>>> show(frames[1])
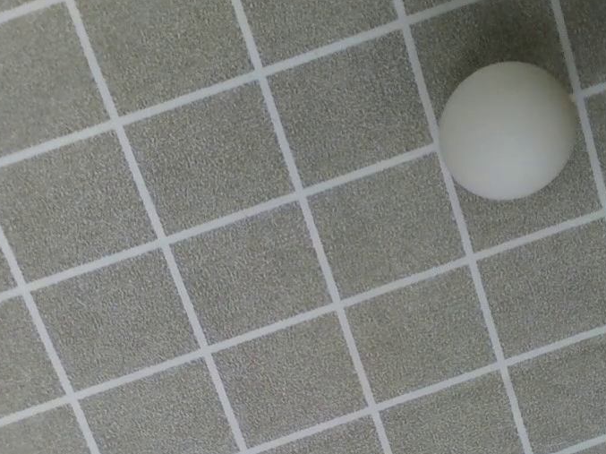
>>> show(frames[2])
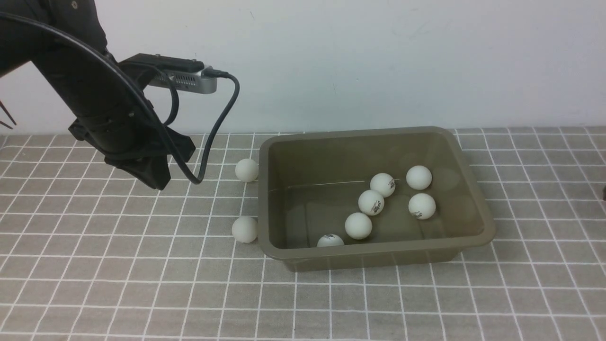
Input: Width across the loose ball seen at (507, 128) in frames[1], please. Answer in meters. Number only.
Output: 0.040
